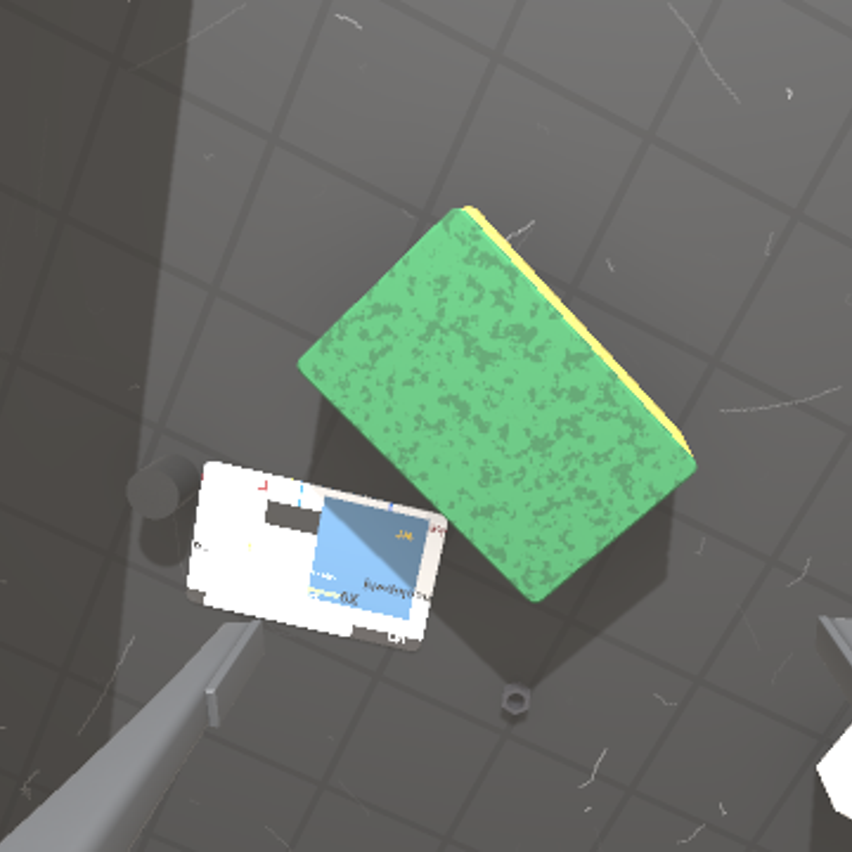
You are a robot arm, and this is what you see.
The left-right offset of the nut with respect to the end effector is 0.9 centimeters left.
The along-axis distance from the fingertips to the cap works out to 12.7 centimeters.
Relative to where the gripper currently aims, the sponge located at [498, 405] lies 1.2 centimeters left and 1.8 centimeters up.
